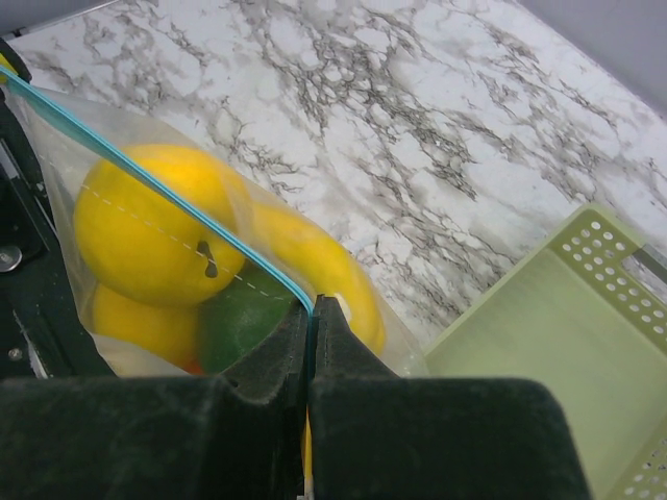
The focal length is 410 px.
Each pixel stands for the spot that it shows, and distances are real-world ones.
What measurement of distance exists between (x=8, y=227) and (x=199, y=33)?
35.3 centimetres

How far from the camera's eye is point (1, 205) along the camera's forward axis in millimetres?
432

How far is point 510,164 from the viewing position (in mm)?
514

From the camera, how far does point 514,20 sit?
24.99 inches

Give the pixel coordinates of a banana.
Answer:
(318, 266)

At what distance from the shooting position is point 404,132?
1.714 feet

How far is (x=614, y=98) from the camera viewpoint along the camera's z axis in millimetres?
578

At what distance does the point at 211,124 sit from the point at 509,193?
37.7cm

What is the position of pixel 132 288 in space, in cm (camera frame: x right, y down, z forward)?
(-8.8, 1.5, 17.4)

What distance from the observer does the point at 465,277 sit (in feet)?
1.46

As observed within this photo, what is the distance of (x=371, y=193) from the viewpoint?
481 mm

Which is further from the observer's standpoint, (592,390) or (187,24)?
(187,24)

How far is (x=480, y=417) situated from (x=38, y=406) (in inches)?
1.37

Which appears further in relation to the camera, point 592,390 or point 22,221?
point 22,221

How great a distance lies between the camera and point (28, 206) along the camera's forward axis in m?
0.44

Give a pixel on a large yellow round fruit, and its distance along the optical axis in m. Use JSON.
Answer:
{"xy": [146, 224], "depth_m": 0.165}

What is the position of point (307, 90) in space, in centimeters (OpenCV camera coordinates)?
(-3.8, -21.7, 54.2)

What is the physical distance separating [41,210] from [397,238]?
391 millimetres

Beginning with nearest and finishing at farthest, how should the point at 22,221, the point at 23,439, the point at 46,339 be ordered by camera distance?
the point at 23,439
the point at 46,339
the point at 22,221
